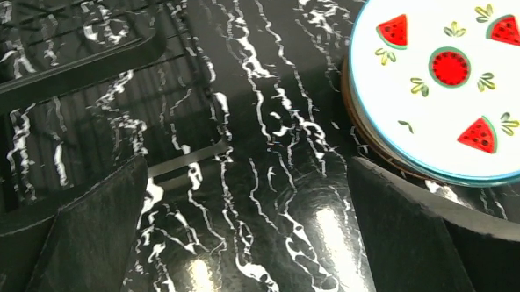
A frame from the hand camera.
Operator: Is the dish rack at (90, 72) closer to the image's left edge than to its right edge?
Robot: Yes
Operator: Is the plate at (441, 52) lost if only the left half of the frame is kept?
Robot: Yes
